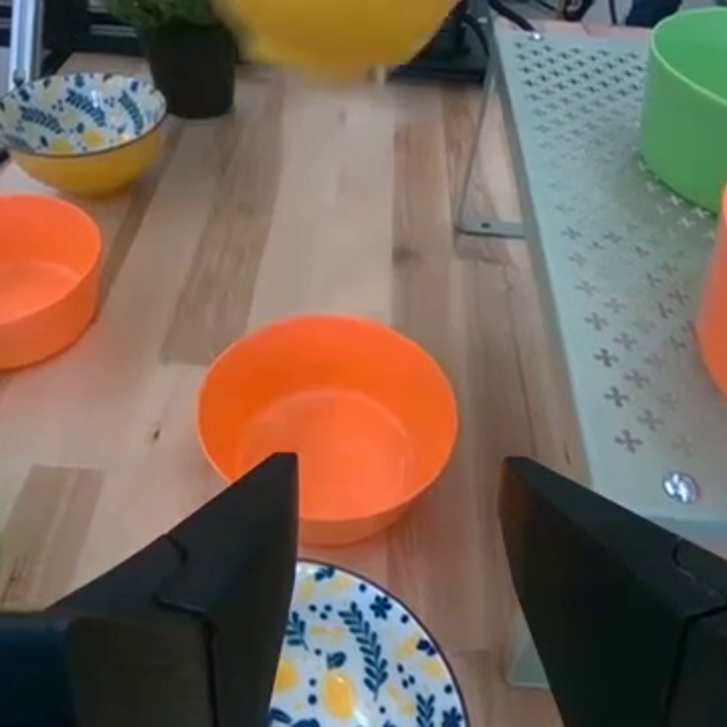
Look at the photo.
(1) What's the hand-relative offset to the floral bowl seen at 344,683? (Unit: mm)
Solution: Left by 8 millimetres, down by 142 millimetres, forward by 95 millimetres
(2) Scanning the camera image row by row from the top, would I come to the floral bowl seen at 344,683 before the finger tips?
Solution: No
